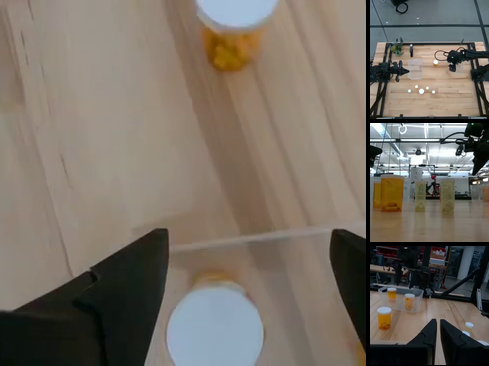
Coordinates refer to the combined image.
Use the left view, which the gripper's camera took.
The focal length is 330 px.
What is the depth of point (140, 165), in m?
0.230
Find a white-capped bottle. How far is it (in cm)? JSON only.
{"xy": [215, 327], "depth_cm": 15.2}
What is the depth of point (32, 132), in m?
0.227
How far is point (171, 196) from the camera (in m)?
0.230
